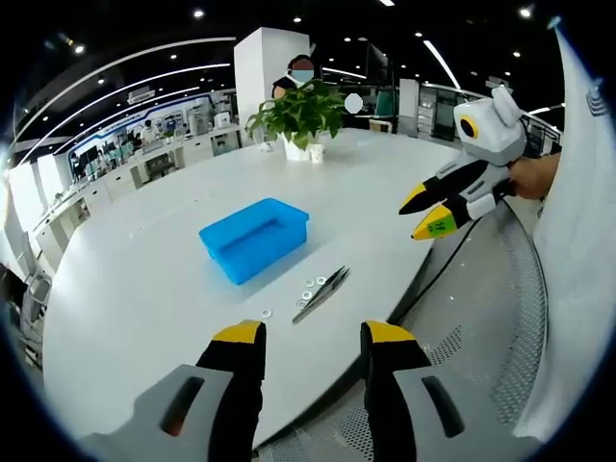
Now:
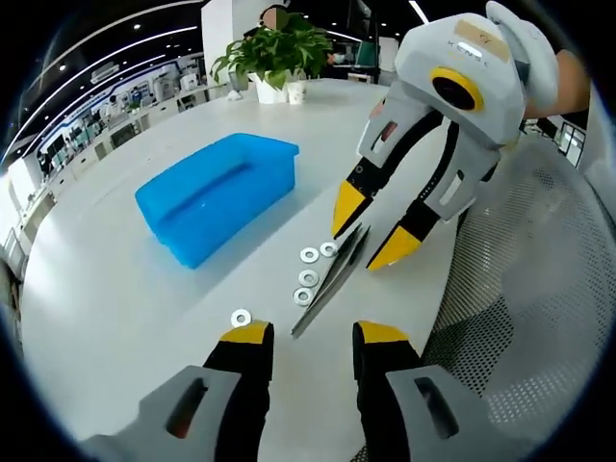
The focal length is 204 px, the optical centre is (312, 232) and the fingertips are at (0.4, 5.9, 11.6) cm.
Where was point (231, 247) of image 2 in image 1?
[263, 275]
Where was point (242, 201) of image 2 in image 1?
[272, 249]
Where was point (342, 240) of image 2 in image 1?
[330, 275]
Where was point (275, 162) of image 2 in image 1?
[293, 224]
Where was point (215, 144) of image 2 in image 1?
[253, 205]
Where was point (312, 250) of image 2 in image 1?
[311, 280]
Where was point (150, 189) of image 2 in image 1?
[211, 230]
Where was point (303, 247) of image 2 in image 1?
[306, 278]
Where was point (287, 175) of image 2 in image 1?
[301, 234]
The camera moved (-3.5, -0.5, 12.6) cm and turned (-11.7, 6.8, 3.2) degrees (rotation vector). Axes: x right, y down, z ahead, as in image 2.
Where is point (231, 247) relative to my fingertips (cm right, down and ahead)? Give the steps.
In image 1: (263, 275)
Lens distortion: too large to triangulate
Depth: about 18.1 cm
Right of the camera: about -7.6 cm
Down from the camera: about 1.4 cm
From the fingertips = (right, down, depth) - fingertips = (-7.6, 1.4, 18.1) - (0.4, 5.9, 11.6) = (-8.0, -4.5, 6.5) cm
Between the fingers? no
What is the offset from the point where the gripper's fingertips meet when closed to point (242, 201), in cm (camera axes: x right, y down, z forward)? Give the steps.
In image 1: (272, 249)
Lens distortion: small
Without the rotation = (272, 249) rotated by (11.7, -6.8, -3.2) degrees = (246, 210)
Shift in y = 210 - 201 = 9 px, too small to triangulate
Depth: about 18.1 cm
Right of the camera: about -6.5 cm
Down from the camera: about -2.9 cm
From the fingertips = (right, down, depth) - fingertips = (-6.5, -2.9, 18.1) - (0.4, 5.9, 11.6) = (-6.9, -8.8, 6.5) cm
Between the fingers? no
